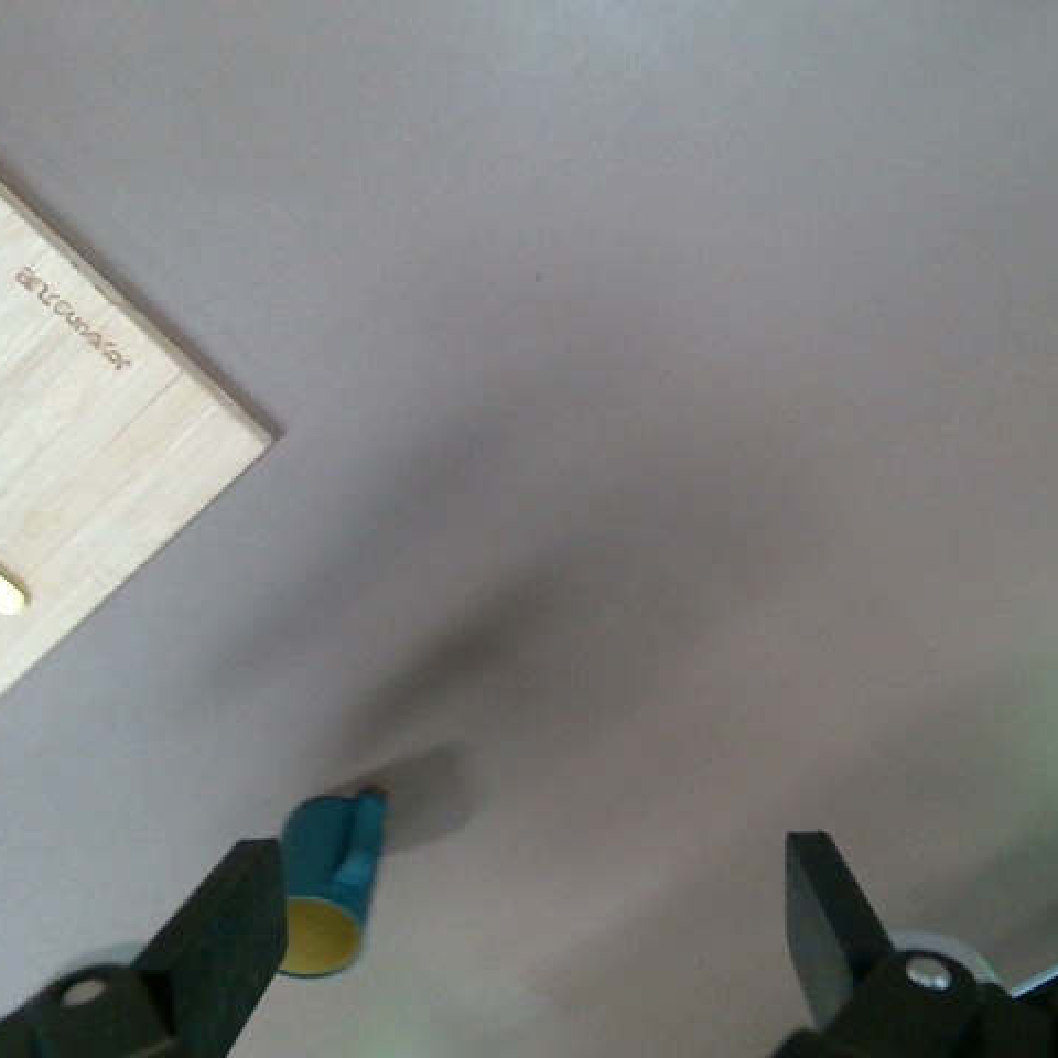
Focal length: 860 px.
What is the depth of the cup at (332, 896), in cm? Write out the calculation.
True size: about 11.7 cm
Edge pixels: (331, 973), (334, 797)
Size in pixels = sqrt((334 - 331)^2 + (973 - 797)^2) = 176 px
Distance from the camera = focal length * true size / size in pixels = 860 * 11.7 / 176 = 57.2 cm
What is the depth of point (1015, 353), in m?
0.516
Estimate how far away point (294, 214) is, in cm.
46.4
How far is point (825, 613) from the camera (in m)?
0.593
